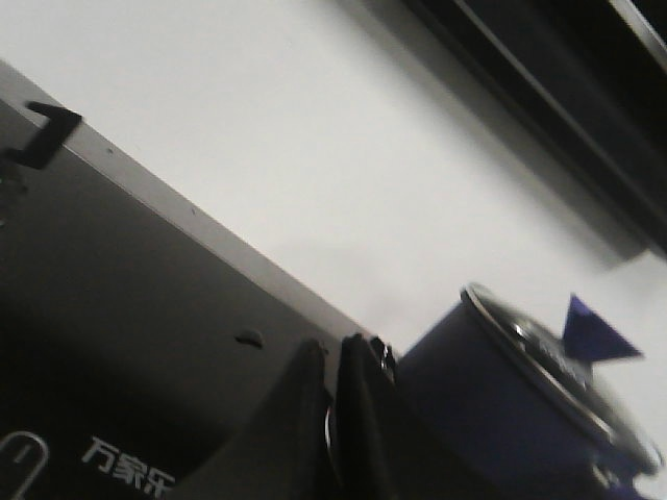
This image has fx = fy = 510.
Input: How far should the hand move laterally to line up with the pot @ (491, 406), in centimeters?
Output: Right: 9.5 cm.
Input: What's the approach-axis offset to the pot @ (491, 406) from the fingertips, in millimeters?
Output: Approx. 149 mm.
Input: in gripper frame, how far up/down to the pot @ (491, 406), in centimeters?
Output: Down: 13.2 cm.
